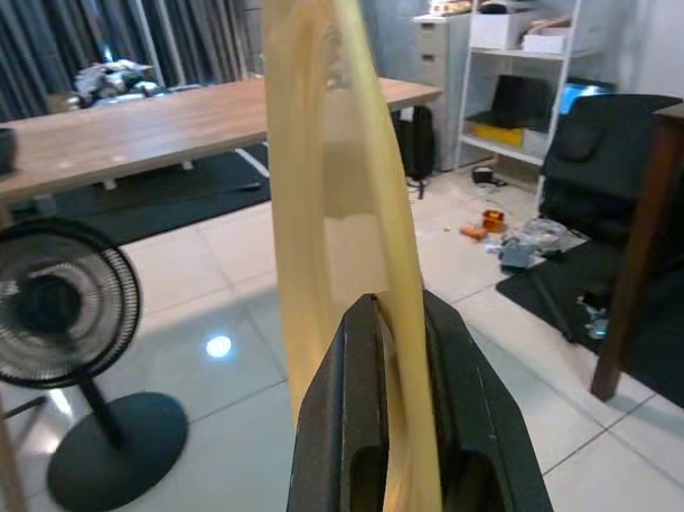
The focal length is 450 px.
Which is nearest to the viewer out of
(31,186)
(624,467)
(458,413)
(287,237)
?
(458,413)

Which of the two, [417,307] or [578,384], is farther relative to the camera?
[578,384]

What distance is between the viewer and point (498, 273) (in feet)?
4.943

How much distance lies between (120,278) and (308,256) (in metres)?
0.843

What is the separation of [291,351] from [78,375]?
79.6 cm

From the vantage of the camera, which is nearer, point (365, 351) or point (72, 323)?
point (365, 351)

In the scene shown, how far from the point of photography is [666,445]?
3.110 feet

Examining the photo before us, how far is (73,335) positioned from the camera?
83.5 cm

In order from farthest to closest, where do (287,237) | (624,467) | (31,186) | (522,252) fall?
(522,252) → (624,467) → (31,186) → (287,237)

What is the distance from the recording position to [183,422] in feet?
3.557

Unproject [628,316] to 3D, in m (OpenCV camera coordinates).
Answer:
(0.578, 0.123, 0.911)

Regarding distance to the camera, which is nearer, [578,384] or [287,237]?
[287,237]

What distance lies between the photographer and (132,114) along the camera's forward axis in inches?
40.73

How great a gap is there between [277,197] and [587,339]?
48.59 inches

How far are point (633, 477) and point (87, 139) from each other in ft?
4.109

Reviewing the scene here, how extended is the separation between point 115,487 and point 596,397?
107.8cm

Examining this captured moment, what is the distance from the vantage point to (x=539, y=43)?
1.682 meters

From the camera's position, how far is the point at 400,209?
0.073 meters

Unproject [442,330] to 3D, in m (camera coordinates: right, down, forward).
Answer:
(0.018, 0.013, 0.082)

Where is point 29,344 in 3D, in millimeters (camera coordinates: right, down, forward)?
(-550, 157, 799)

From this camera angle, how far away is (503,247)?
158.9 centimetres

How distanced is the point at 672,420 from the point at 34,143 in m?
1.458

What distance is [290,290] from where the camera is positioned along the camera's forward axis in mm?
199
